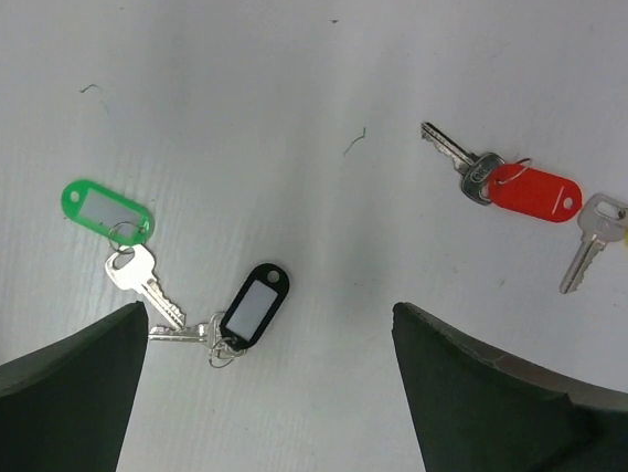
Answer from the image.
Q: Were the wrist camera rolled upside down about its lens axis, would the red oblong plastic tag at (535, 193) show up to the right or left of the green-tagged key at (96, 208)?
A: Left.
Q: If the camera swivels sideways, in which direction, left or right, does the red oblong plastic tag at (535, 193) get centred before it is lost?
A: Right.
Q: Looking at a see-through print of this image from behind, is the black-tagged key at (264, 291) to the right or left of the green-tagged key at (96, 208)?
A: Left.
Q: For a loop over y counting up from 0 in top-left-origin pixel coordinates, which is reached first, the black-tagged key at (264, 291) or the red oblong plastic tag at (535, 193)?
A: The red oblong plastic tag.
